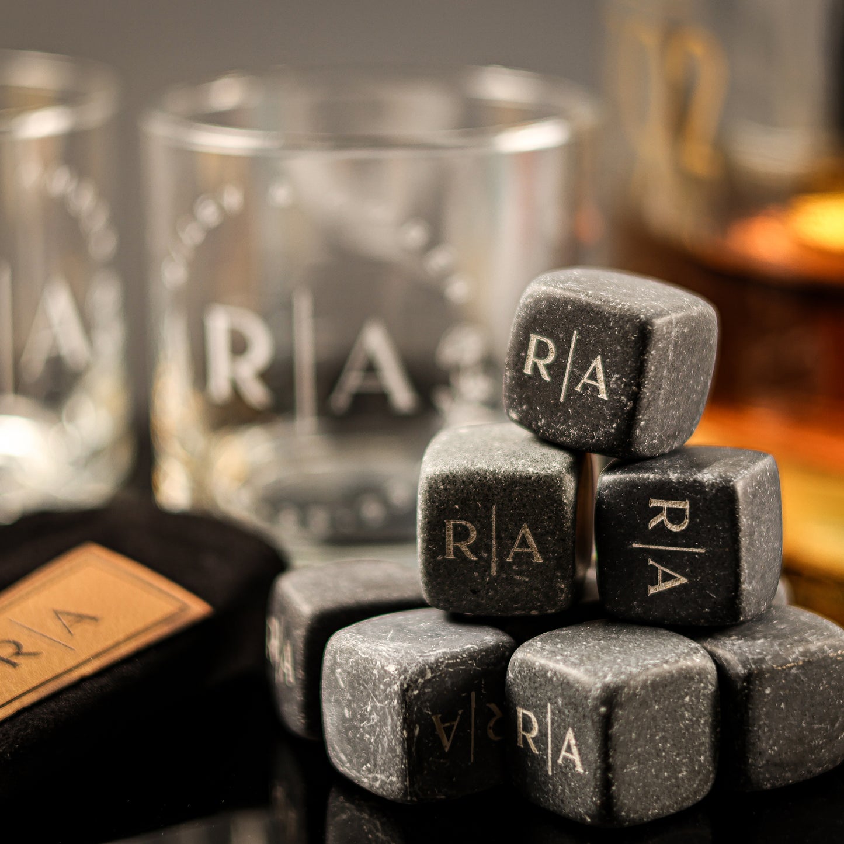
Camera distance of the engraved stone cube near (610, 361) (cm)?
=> It's 27.2 centimeters away.
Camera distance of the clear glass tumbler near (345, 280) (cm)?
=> It's 34.0 centimeters away.
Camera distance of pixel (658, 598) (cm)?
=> It's 27.4 centimeters away.
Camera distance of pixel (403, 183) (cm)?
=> It's 33.2 centimeters away.
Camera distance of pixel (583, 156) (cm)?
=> It's 34.7 centimeters away.
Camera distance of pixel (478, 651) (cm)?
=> It's 27.4 centimeters away.
